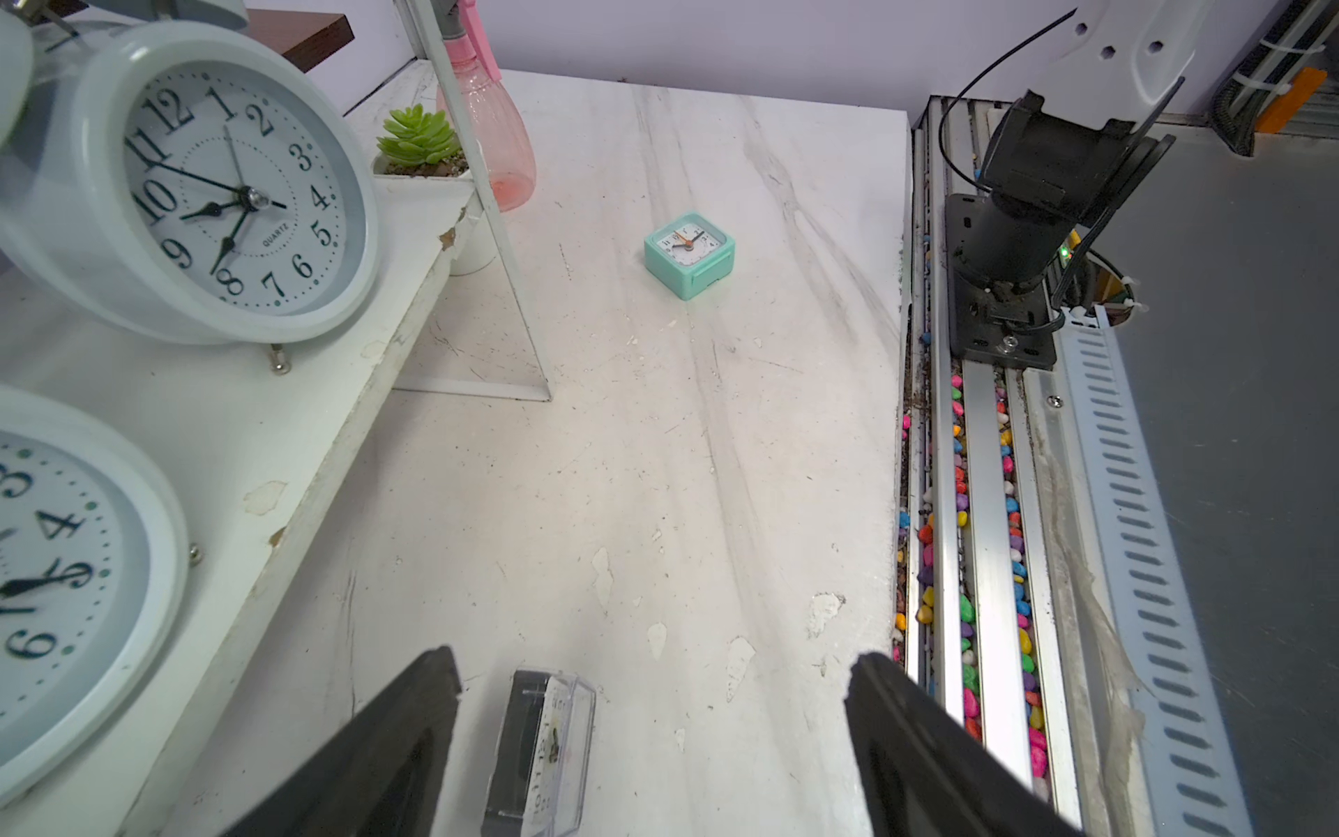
**Question:** how far between the mint green clock at [690, 251] and the pink spray bottle at [499, 129]
Options: 15.3 cm | 22.5 cm
**Answer:** 22.5 cm

**Question:** Please work out how wide the mint green clock at [690, 251] is.
Options: 7.1 cm | 4.1 cm
**Answer:** 7.1 cm

